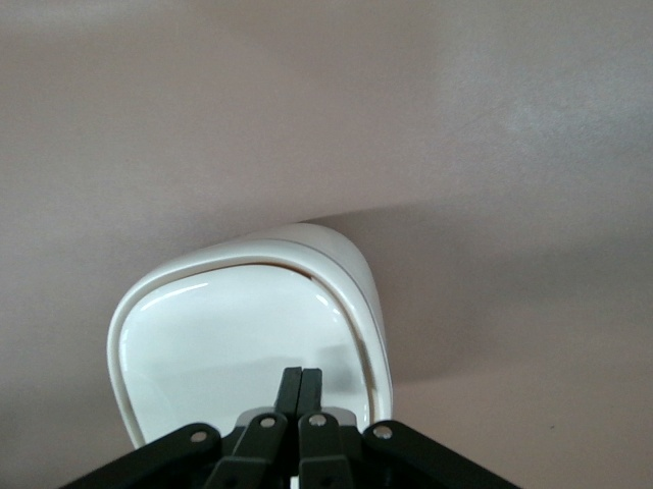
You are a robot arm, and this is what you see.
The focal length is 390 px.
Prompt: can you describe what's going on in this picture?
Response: a robot gripper is pointing at a glossy, rounded object sitting on a plain, beige-grey surface. the object has a raised rim around a smooth face, and it casts a soft shadow to the right. nothing else much is around it.

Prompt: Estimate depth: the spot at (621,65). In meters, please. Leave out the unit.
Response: 0.252

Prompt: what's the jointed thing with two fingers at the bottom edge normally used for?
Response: gripping and picking things up

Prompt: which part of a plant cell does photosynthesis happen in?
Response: the chloroplasts

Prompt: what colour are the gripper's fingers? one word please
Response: black

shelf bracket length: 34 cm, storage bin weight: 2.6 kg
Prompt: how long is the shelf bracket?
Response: the shelf bracket is 34 cm long.

